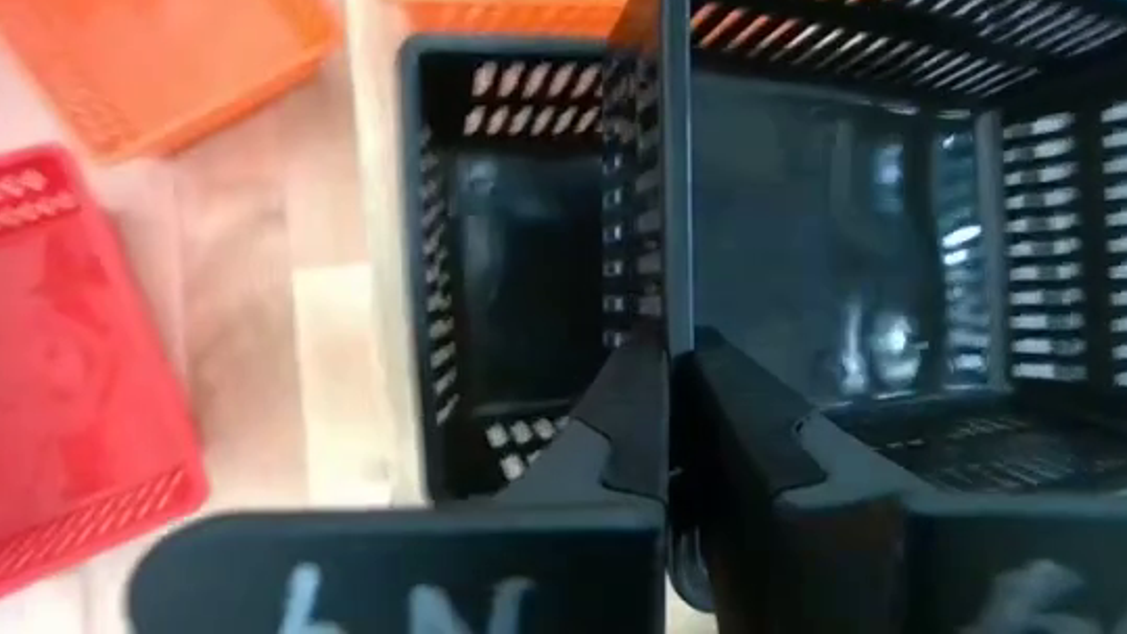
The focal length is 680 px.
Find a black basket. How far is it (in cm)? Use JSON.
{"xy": [1000, 254], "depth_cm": 24.2}
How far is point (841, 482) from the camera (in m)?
0.06
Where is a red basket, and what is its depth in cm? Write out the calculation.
Pixel: (65, 442)
Edges: (70, 160), (70, 563)
Size in the image = 563 - 160 = 403 px
Physical size ≈ 16.6 cm
Depth = focal length × physical size / size in the image = 680 × 16.6 / 403 = 28.0 cm
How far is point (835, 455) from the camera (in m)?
0.07
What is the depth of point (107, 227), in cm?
30.4
